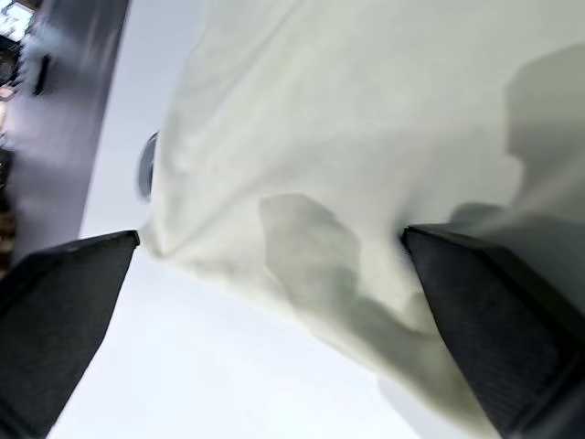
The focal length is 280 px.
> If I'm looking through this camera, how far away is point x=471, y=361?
About 0.065 m from the camera.
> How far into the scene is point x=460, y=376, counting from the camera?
Roughly 0.070 m.
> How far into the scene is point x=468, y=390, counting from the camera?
0.069 m from the camera.
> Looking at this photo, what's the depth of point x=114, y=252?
About 0.085 m from the camera.
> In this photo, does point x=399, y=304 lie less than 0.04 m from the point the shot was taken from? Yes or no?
no
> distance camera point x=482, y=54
0.086 m from the camera.
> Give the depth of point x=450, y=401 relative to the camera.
0.072 m.
